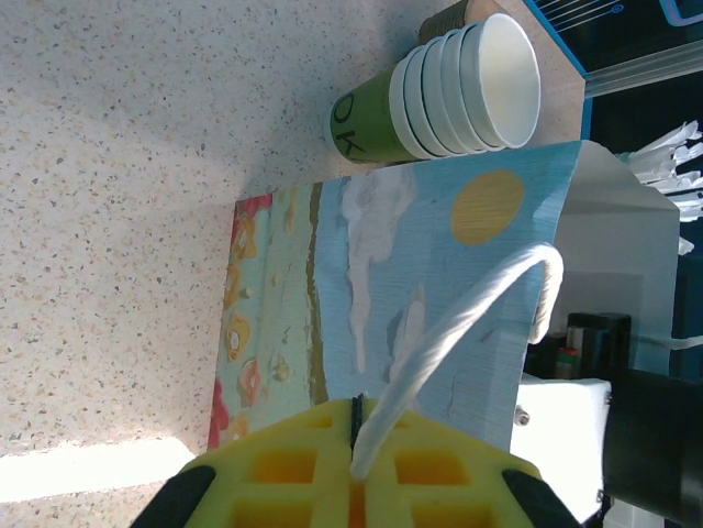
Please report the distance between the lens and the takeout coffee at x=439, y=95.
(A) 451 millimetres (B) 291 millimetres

B

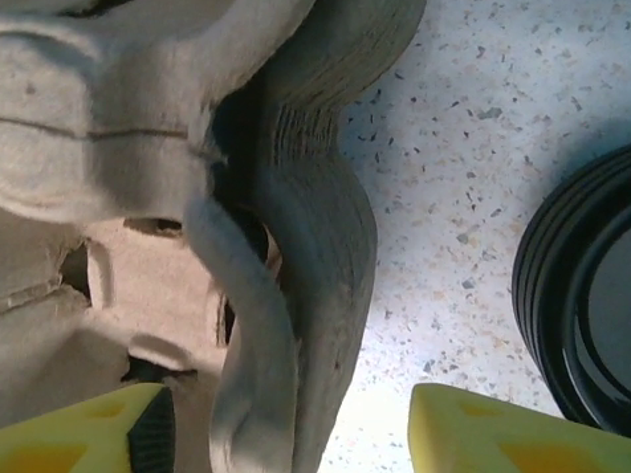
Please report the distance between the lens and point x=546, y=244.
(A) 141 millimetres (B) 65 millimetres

A

